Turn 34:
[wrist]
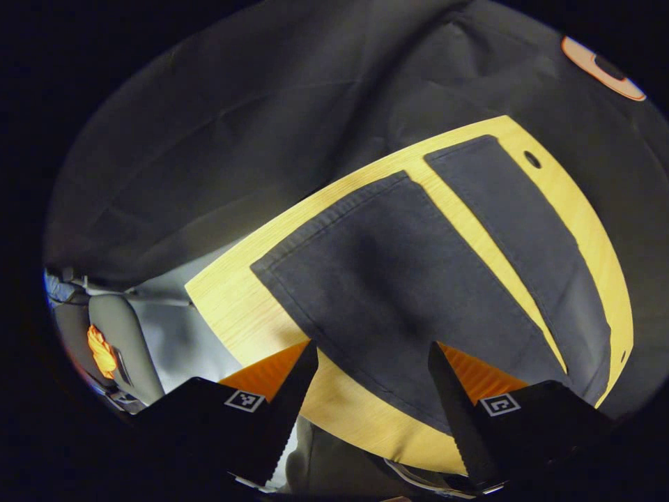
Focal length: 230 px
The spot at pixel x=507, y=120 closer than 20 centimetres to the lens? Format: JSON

{"result": false}

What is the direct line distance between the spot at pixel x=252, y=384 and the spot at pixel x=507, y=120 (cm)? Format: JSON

{"result_cm": 67.9}

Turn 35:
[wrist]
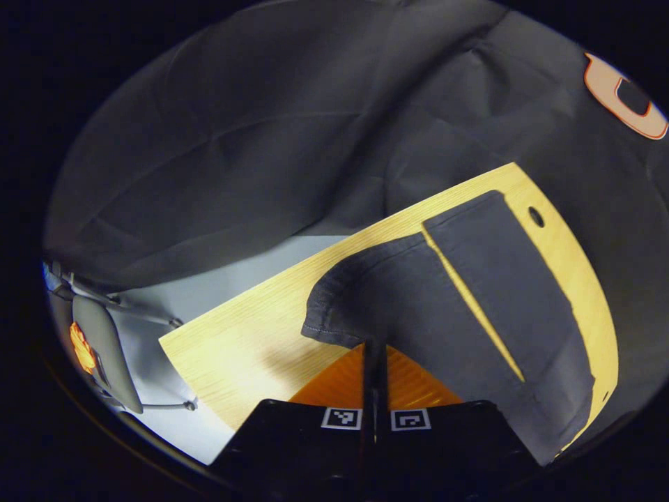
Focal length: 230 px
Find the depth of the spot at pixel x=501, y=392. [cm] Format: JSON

{"result_cm": 18.5}

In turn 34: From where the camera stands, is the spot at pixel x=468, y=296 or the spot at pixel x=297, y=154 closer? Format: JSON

{"result": "spot at pixel x=468, y=296"}

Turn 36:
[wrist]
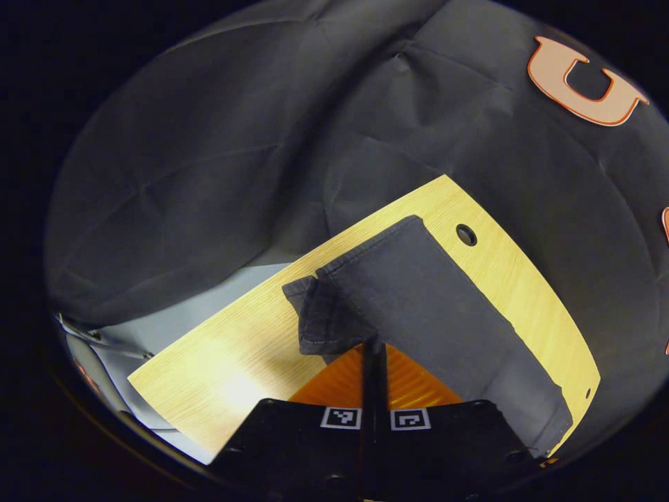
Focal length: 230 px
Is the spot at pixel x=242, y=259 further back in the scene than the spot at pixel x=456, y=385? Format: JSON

{"result": true}

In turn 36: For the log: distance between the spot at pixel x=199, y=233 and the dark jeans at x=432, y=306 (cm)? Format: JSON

{"result_cm": 63.4}

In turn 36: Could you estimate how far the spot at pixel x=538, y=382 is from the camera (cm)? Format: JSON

{"result_cm": 22.9}

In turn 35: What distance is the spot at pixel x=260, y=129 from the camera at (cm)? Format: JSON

{"result_cm": 40.5}

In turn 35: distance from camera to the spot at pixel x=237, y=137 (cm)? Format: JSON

{"result_cm": 40.5}

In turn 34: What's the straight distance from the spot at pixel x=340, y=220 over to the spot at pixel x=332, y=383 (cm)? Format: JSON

{"result_cm": 21.0}

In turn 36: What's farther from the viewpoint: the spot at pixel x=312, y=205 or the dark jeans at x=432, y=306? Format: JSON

{"result": "spot at pixel x=312, y=205"}

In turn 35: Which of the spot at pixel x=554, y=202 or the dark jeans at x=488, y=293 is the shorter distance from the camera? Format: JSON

{"result": "dark jeans at x=488, y=293"}

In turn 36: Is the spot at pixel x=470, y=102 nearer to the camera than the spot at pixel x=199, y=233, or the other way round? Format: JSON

{"result": "spot at pixel x=470, y=102"}

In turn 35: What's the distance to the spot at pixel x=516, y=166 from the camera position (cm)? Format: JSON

{"result_cm": 39.8}

